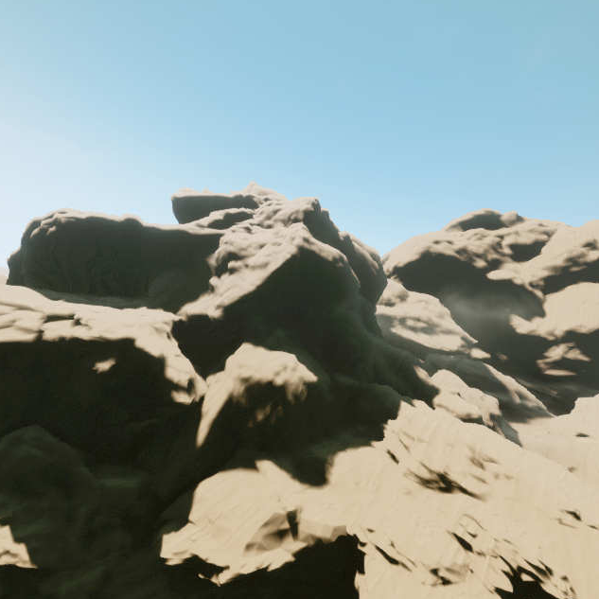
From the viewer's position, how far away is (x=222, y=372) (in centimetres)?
3026

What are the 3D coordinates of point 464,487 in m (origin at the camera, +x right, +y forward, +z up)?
(12.46, 22.91, -14.24)

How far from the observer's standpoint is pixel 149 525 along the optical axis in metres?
21.6

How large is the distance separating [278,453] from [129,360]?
579 inches

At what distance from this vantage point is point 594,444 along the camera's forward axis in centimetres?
5196

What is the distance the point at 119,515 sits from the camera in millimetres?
21067

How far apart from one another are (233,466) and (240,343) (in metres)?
12.3

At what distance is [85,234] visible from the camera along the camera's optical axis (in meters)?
42.6

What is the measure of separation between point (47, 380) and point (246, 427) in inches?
700

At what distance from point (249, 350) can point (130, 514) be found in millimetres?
15769

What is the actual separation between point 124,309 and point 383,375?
35.6 m

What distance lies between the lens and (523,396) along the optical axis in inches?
3135

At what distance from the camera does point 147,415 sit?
83.6ft

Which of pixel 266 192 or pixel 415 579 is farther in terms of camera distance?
pixel 266 192

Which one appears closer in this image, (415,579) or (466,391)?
(415,579)

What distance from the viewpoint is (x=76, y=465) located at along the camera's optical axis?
73.7ft

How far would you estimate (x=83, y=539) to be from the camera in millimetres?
19069

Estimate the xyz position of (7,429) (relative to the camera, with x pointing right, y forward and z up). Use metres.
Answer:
(-22.49, 23.36, -9.96)

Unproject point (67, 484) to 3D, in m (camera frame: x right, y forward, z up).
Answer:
(-16.34, 21.40, -13.06)

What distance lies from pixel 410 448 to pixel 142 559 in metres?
21.2

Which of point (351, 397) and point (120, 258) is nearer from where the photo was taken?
point (351, 397)

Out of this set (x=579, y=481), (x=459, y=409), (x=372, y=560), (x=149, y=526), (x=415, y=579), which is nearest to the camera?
(x=415, y=579)

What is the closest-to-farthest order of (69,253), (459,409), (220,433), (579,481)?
(220,433) < (579,481) < (69,253) < (459,409)
